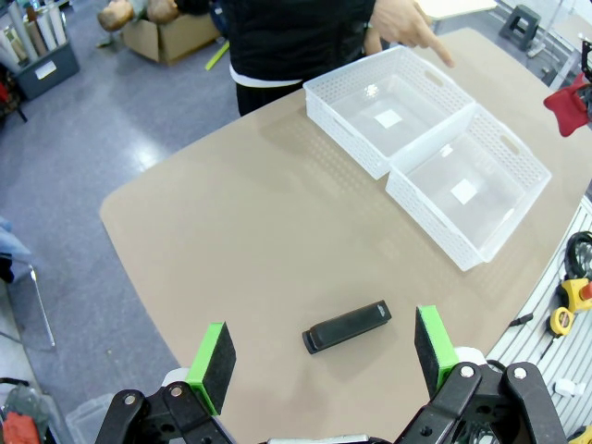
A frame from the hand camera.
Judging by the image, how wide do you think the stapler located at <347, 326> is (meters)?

Probably around 0.032 m.

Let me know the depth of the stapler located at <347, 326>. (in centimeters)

I'd say 41.3 cm.

